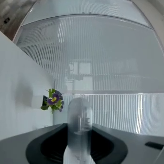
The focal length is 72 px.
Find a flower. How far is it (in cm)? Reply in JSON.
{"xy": [54, 101], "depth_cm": 32.2}
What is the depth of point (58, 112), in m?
0.62
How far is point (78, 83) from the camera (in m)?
0.63
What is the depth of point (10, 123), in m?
0.20
